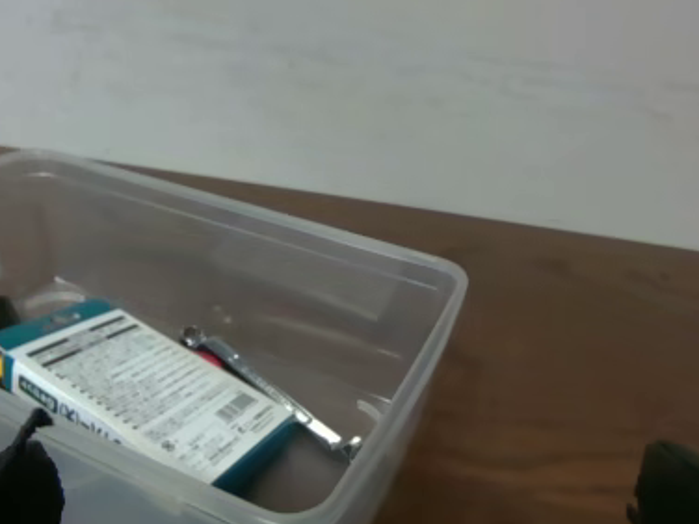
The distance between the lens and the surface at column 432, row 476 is 318 mm.
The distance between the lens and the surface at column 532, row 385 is 391 mm.
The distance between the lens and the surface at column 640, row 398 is 388 mm.
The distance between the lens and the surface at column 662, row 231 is 589 mm.
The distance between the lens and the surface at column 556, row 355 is 422 mm.
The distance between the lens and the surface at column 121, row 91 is 623 mm.
